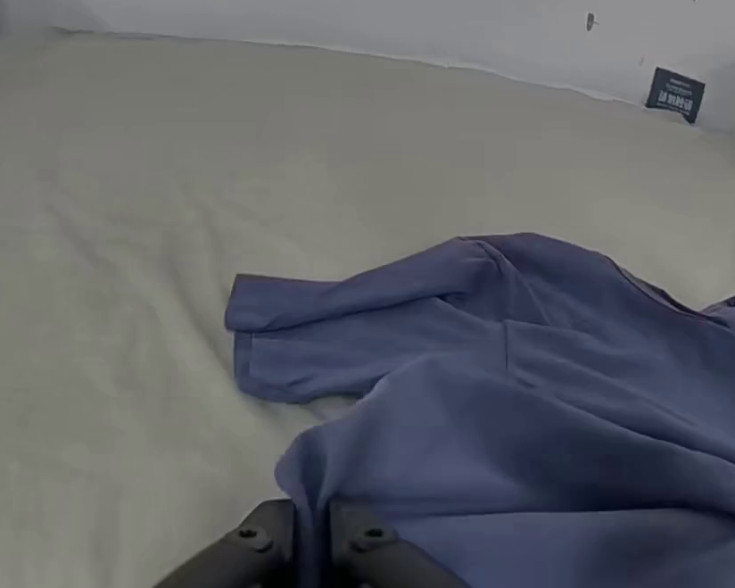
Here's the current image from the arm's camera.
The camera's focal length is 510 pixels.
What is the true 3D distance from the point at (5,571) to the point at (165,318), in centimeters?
around 19.8 cm
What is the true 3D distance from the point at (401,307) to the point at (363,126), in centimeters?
around 40.7 cm
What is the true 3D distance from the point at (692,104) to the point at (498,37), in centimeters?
around 60.6 cm
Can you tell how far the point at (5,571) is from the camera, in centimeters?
around 18.7 cm
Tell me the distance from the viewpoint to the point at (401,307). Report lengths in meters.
around 0.331 m
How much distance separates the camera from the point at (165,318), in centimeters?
around 33.4 cm
